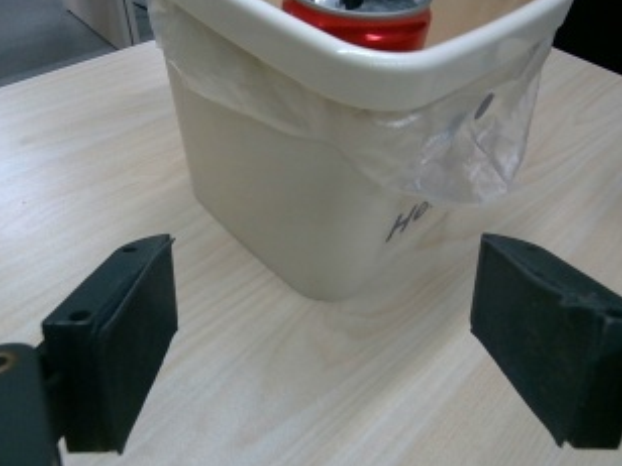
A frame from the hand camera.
* **estimated depth of point (95, 257):** 254 millimeters
* **foreground pick, point (116, 307) vs point (410, 305):** point (116, 307)
* **point (164, 214) range from camera:** 282 millimeters
